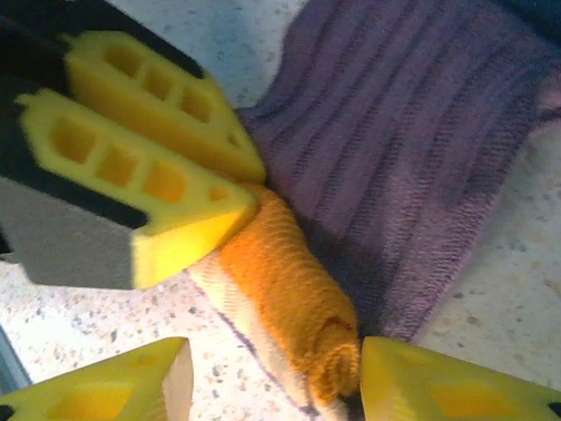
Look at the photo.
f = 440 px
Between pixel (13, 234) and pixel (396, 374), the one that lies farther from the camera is pixel (13, 234).
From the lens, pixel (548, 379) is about 10.0 cm away.
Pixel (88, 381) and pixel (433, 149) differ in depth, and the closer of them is pixel (88, 381).
